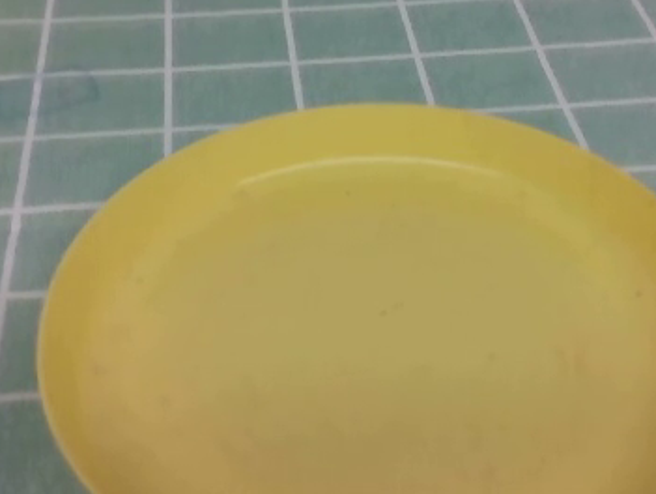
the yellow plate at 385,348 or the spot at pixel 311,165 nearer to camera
the yellow plate at 385,348
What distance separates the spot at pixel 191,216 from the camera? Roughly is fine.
357 millimeters
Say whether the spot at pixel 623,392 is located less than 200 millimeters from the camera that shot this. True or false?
false
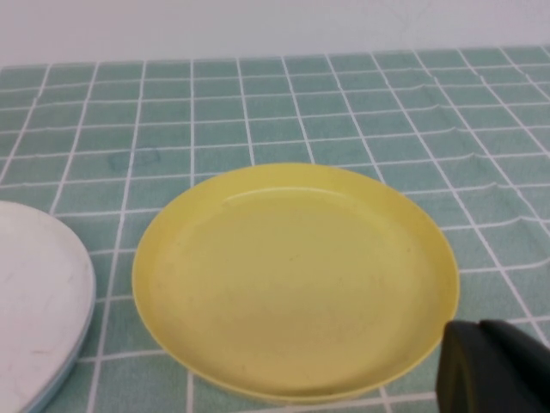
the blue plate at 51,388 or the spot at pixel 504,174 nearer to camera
the blue plate at 51,388
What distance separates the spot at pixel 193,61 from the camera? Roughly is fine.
520 millimeters
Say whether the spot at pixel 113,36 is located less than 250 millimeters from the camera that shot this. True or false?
false
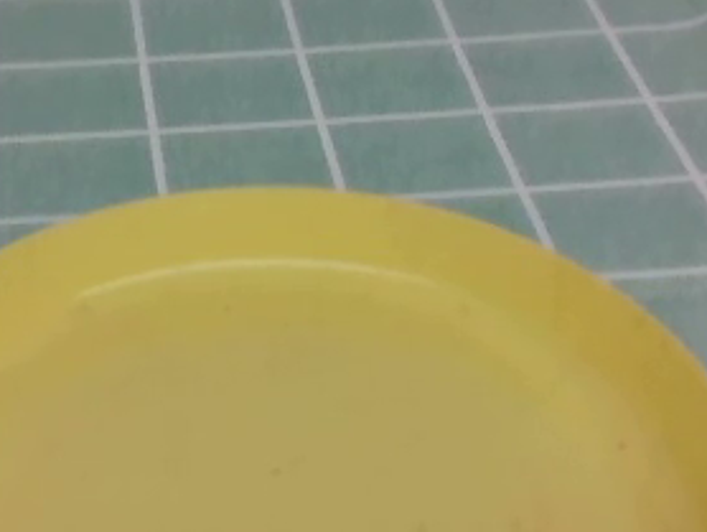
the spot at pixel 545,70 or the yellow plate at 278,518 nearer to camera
the yellow plate at 278,518
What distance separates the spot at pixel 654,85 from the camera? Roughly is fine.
456 millimeters
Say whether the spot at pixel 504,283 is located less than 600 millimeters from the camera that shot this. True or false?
true
